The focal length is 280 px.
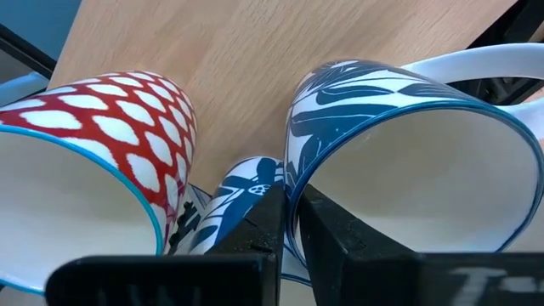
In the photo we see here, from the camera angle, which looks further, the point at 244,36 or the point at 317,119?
the point at 244,36

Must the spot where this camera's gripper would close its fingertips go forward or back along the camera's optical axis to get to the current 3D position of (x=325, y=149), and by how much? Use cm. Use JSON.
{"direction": "back", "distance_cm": 2.2}

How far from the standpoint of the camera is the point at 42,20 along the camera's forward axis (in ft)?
0.684

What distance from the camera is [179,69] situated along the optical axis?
18.1 centimetres

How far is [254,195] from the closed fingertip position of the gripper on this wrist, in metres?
0.051

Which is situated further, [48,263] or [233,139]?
[233,139]

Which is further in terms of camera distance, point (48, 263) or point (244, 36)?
point (244, 36)

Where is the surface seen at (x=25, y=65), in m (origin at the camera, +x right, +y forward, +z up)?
(-0.198, 0.221, 0.070)

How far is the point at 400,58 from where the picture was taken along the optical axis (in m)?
0.180

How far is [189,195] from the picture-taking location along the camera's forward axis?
0.236 m

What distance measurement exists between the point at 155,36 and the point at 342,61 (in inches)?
4.52

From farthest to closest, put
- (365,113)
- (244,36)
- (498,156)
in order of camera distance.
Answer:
(244,36) → (498,156) → (365,113)

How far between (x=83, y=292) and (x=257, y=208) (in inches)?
2.00

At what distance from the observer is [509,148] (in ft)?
0.357

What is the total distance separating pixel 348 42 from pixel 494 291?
0.537 feet

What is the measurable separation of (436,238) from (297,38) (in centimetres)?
13.5

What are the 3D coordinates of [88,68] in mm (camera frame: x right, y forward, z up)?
(-120, 181, 56)

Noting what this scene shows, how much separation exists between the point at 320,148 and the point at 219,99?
120 millimetres

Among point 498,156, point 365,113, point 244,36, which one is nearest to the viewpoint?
point 365,113

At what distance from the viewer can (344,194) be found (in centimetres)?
14.9

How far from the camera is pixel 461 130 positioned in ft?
0.385

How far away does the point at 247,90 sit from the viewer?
0.622ft

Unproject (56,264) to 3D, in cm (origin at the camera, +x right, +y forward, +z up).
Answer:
(-9.5, 12.1, -4.9)

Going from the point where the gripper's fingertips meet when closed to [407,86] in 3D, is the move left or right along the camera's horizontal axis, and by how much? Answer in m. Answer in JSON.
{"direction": "right", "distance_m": 0.038}

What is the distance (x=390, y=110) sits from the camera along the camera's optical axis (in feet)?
0.281

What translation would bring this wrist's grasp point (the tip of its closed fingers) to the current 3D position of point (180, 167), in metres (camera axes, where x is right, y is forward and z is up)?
(-0.053, 0.022, 0.012)

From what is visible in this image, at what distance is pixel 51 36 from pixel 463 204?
296 millimetres
